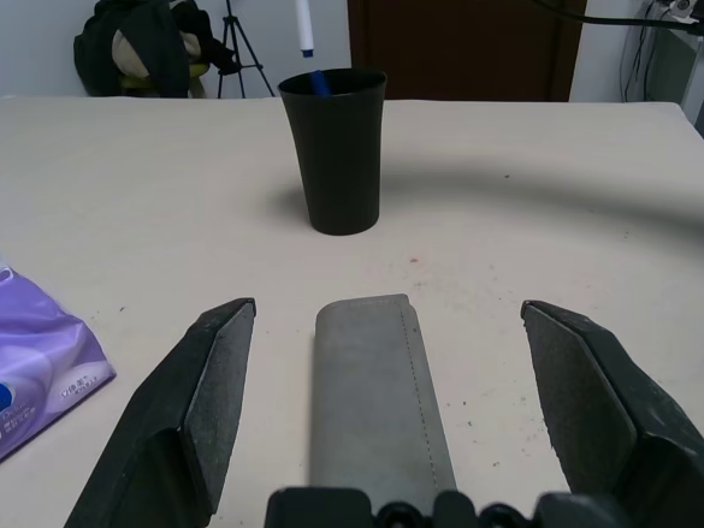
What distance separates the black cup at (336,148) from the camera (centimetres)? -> Around 33.5 cm.
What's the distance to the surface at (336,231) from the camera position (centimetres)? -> About 38.0 cm.
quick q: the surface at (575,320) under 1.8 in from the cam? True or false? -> False
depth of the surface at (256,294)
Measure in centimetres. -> The camera is 32.7 cm from the surface at (256,294).
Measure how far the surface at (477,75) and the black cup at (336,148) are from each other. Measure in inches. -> Around 73.4 in, point to point.
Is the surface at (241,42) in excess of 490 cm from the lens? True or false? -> False
